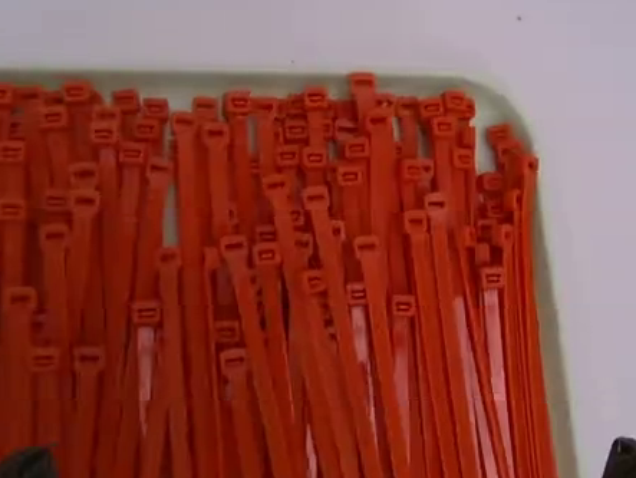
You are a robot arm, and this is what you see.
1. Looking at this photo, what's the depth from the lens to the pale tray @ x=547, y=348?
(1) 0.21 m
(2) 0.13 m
(1)
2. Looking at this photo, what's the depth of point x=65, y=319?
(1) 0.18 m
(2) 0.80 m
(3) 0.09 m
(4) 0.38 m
(1)
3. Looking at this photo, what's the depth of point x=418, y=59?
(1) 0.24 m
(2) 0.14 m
(1)
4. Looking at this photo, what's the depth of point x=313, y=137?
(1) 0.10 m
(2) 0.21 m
(2)
